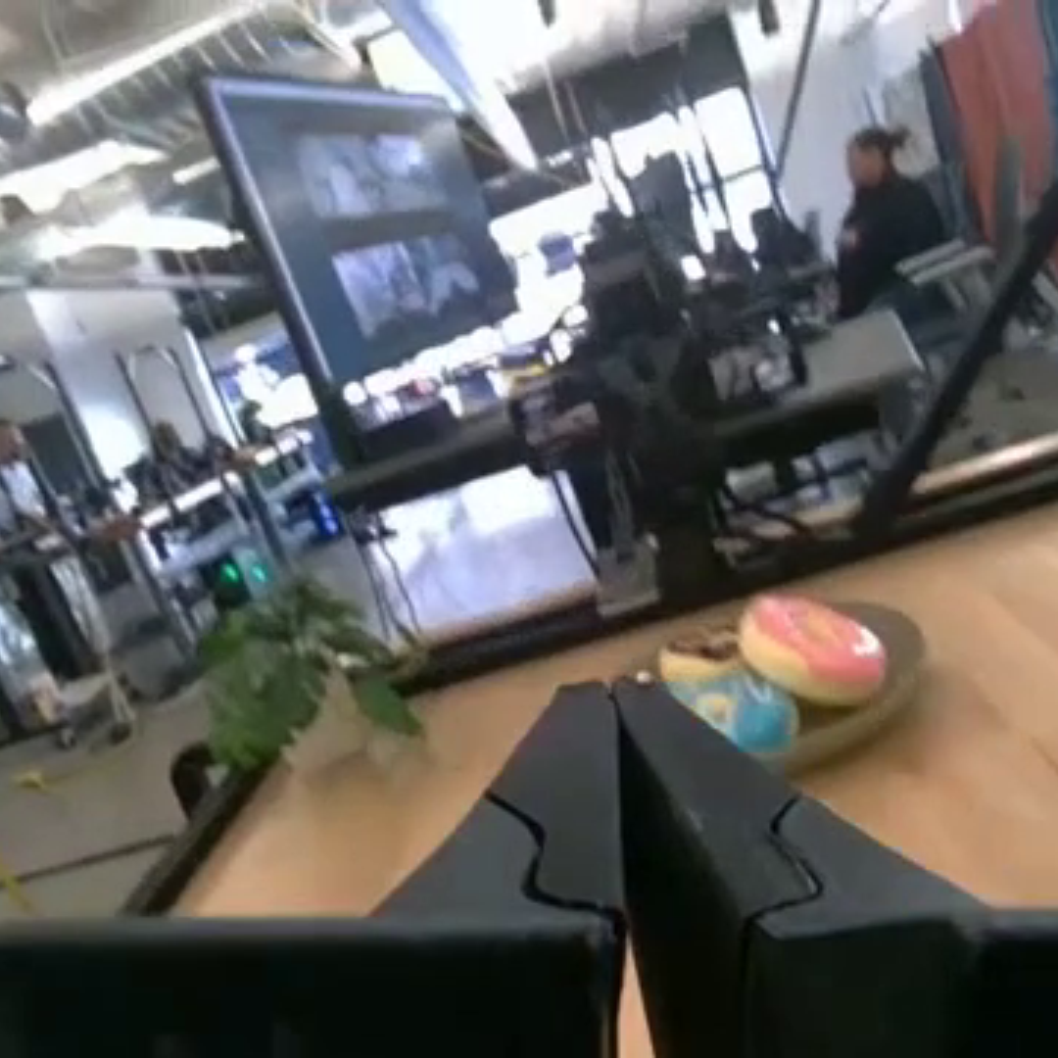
the pink donut seen at (812,648) aperture needed - 8.4 cm
the pink donut seen at (812,648) distance from viewpoint - 51.2 cm
